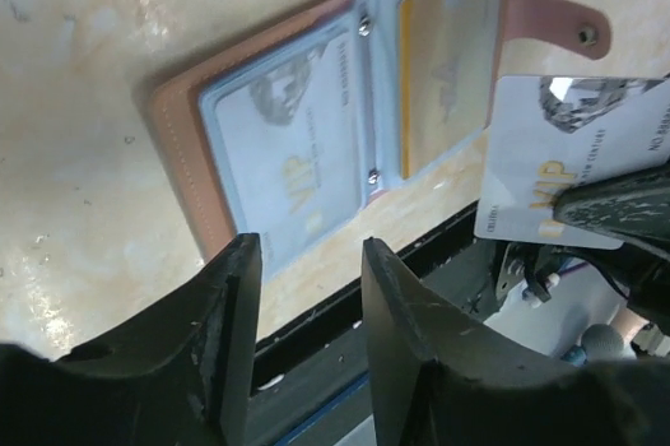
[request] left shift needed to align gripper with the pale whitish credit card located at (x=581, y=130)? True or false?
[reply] false
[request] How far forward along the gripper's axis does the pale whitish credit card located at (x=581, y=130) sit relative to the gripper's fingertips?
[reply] roughly 4.0 centimeters
